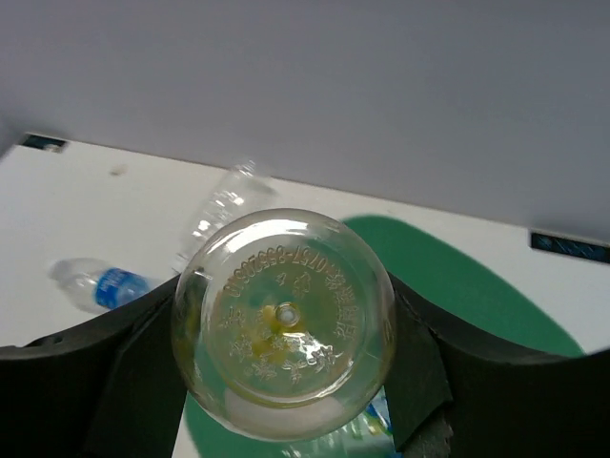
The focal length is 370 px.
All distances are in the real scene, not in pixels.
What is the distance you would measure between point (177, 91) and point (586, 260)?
0.644 m

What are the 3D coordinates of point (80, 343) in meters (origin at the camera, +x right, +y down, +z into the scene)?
(-0.045, 0.022, 0.074)

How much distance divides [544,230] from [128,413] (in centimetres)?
62.1

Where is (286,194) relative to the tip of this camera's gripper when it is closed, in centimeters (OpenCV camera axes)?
(-2.6, -8.5, 48.6)

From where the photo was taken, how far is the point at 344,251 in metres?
0.116

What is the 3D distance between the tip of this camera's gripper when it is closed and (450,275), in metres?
0.183

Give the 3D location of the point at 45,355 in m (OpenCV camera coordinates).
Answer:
(-0.045, 0.021, 0.063)

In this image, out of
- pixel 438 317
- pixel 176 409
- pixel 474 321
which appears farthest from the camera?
pixel 474 321

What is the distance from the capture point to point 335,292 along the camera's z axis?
0.113m

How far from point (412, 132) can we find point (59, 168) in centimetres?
65.9

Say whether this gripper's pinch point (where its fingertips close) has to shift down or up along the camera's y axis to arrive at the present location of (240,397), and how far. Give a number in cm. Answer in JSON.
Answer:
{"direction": "down", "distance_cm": 3.0}

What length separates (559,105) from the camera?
0.398 meters

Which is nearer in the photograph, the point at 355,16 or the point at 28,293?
the point at 355,16

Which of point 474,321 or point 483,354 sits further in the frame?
point 474,321

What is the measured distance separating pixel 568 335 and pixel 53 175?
825 mm

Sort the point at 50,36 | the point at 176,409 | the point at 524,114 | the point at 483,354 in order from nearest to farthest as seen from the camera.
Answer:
1. the point at 483,354
2. the point at 176,409
3. the point at 524,114
4. the point at 50,36

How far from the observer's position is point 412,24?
37.8cm

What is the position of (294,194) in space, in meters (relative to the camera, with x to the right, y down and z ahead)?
(-0.019, -0.069, 0.634)

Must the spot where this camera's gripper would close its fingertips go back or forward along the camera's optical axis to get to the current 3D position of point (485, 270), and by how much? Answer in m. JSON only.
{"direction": "forward", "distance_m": 0.108}

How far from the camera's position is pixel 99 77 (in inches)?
23.03

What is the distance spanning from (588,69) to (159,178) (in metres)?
0.631

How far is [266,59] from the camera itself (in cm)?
46.5

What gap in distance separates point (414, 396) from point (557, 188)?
0.509 m

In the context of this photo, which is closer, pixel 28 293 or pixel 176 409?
pixel 176 409

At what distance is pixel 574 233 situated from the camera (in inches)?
21.39

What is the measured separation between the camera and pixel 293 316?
111mm

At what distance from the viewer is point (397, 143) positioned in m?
0.509
